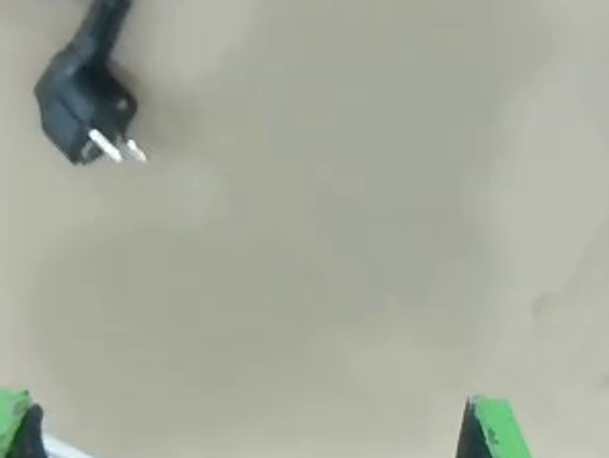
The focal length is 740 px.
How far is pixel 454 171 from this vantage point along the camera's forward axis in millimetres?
316

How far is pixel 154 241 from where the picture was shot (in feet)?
1.098

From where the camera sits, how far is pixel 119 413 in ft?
1.215

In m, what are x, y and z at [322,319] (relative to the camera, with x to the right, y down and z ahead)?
(0.008, 0.042, 0.344)

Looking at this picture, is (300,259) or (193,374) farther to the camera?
(193,374)

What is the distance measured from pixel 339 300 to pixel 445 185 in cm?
7.2

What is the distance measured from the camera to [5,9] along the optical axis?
11.80 inches

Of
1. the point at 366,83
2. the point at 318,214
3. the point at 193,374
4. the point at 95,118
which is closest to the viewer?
the point at 95,118

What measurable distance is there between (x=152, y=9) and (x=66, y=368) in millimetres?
182

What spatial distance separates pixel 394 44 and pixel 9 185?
0.185 metres

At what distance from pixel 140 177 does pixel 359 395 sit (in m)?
0.147

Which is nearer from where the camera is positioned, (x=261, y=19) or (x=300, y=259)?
(x=261, y=19)

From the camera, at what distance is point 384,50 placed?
29.9 cm

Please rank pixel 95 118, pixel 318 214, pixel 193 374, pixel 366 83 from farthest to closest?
pixel 193 374 > pixel 318 214 > pixel 366 83 > pixel 95 118

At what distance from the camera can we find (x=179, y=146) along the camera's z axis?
1.044 feet

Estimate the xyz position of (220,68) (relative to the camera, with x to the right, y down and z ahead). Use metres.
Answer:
(-0.035, -0.066, 0.305)

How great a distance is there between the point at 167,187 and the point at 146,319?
67mm

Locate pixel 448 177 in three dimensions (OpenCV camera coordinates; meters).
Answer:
(0.062, -0.022, 0.318)

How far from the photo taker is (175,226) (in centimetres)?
33.2

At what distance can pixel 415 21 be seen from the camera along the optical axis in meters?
0.294

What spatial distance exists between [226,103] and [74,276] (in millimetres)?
111

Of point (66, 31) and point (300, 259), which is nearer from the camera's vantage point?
point (66, 31)

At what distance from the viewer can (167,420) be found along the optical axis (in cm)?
37.0
